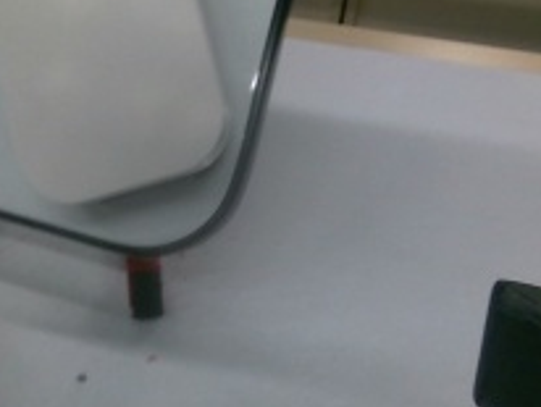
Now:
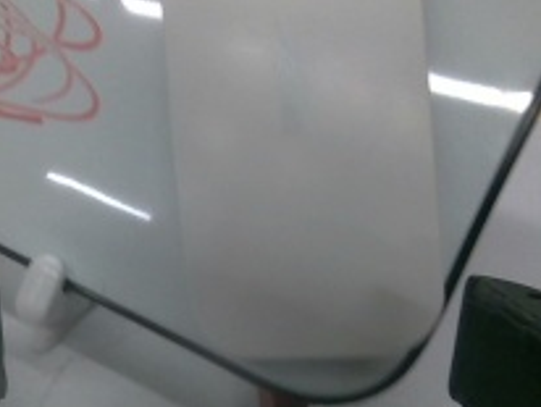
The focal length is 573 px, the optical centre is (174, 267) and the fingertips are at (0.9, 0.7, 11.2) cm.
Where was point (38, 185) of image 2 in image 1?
out of view
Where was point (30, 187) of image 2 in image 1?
out of view
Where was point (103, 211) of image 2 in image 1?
out of view
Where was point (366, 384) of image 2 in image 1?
[201, 223]
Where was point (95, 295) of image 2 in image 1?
out of view
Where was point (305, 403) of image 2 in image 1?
[157, 268]
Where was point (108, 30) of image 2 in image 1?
out of view
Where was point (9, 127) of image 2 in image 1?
out of view
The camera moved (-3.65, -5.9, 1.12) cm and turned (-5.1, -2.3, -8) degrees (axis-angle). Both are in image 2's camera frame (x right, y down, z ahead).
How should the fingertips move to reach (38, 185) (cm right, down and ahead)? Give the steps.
Match in image 1: out of view, so can't triangulate
Estimated depth ≈ 18.9 cm
Right of the camera = (x - centre x) * depth / focal length = (38 - 174) * 18.9 / 573 = -4.5 cm
Down from the camera = (y - centre y) * depth / focal length = (185 - 267) * 18.9 / 573 = -2.7 cm
Offset = (right, down, depth) - fingertips = (-4.5, -2.7, 18.9) - (0.9, 0.7, 11.2) = (-5.4, -3.4, 7.7) cm
Between the fingers? no
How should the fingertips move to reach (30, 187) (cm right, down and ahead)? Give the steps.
Match in image 1: out of view, so can't triangulate
Estimated depth ≈ 19.0 cm
Right of the camera = (x - centre x) * depth / focal length = (30 - 174) * 19.0 / 573 = -4.8 cm
Down from the camera = (y - centre y) * depth / focal length = (187 - 267) * 19.0 / 573 = -2.7 cm
Offset = (right, down, depth) - fingertips = (-4.8, -2.7, 19.0) - (0.9, 0.7, 11.2) = (-5.7, -3.4, 7.8) cm
Between the fingers? no
